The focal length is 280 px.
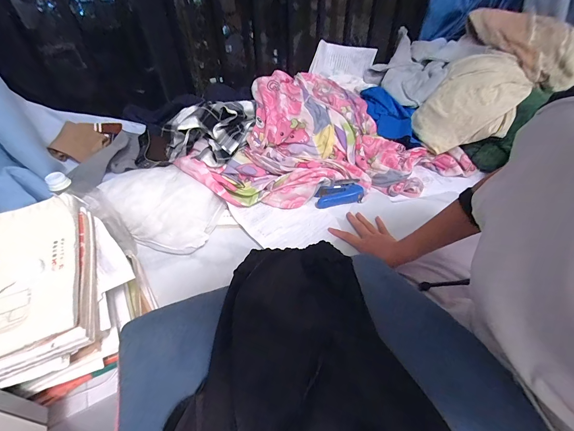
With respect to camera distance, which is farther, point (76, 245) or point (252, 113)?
point (252, 113)

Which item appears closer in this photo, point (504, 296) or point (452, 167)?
point (504, 296)

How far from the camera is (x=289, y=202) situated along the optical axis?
68.6 cm

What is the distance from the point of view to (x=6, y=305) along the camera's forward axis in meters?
0.300

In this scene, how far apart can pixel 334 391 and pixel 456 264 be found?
0.462 m

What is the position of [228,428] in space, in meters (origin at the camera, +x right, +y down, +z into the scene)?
(-0.053, 0.192, 0.252)

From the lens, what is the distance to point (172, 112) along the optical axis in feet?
2.292

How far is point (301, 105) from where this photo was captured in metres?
0.756

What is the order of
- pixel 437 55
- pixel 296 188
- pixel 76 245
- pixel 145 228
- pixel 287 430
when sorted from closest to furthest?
pixel 287 430 < pixel 76 245 < pixel 145 228 < pixel 296 188 < pixel 437 55

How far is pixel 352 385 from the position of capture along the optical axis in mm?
266

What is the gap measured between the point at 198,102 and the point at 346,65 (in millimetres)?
530

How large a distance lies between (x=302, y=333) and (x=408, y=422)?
11.8cm

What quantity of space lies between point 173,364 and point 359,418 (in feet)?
0.709

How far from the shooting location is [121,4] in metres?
0.617

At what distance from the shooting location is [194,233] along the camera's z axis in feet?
1.912

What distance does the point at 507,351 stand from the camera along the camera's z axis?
0.911ft

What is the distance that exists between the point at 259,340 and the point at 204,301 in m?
0.134

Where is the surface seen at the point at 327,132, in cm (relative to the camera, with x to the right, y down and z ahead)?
(11.6, -23.6, 79.3)

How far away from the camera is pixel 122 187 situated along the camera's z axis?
1.947ft

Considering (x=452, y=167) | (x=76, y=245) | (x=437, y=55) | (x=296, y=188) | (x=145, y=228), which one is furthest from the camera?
(x=437, y=55)

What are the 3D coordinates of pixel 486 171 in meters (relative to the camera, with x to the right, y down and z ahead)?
(0.548, -0.121, 0.768)

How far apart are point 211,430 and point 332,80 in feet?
2.986
